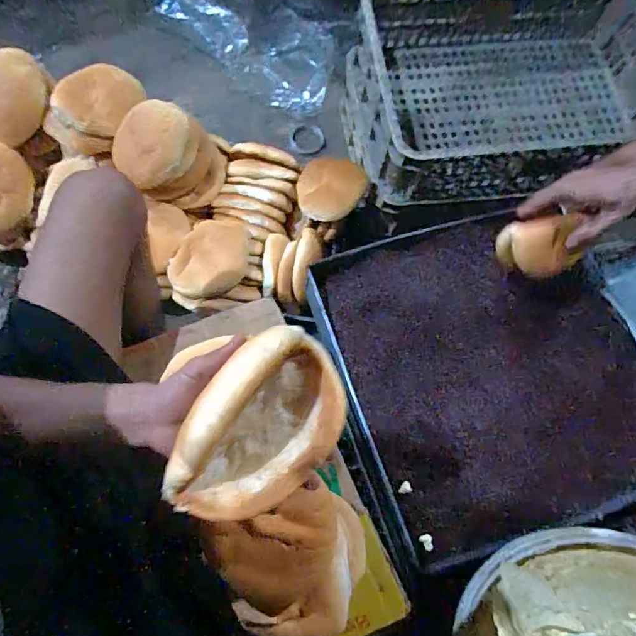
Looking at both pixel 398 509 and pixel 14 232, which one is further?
pixel 14 232

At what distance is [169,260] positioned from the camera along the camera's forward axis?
918mm

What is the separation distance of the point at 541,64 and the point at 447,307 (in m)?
0.846

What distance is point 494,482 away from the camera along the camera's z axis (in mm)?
632

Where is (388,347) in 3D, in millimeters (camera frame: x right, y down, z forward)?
(105, 51, 705)

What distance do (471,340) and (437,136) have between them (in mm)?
652

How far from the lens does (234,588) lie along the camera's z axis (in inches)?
18.12

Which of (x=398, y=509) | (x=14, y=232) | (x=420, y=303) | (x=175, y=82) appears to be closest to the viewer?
(x=398, y=509)

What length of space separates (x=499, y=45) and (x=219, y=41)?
74.3cm

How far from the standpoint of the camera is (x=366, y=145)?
1.126 m

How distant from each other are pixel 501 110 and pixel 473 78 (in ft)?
0.340

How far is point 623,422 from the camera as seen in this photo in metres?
0.699

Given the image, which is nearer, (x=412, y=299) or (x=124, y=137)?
(x=412, y=299)

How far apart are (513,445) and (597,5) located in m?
1.116

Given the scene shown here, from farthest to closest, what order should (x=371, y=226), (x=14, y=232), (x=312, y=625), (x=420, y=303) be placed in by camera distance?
(x=371, y=226) → (x=14, y=232) → (x=420, y=303) → (x=312, y=625)

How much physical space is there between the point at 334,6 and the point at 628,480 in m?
1.264

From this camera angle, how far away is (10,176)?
0.901 meters

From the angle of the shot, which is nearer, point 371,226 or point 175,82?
point 371,226

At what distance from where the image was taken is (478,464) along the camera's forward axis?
0.635m

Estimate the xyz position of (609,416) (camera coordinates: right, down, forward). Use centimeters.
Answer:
(42.4, 15.3, 69.6)

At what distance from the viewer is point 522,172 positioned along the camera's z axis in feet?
3.381

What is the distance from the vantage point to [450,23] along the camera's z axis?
3.813 feet

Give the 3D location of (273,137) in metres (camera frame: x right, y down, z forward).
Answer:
(-0.137, -0.503, 1.349)
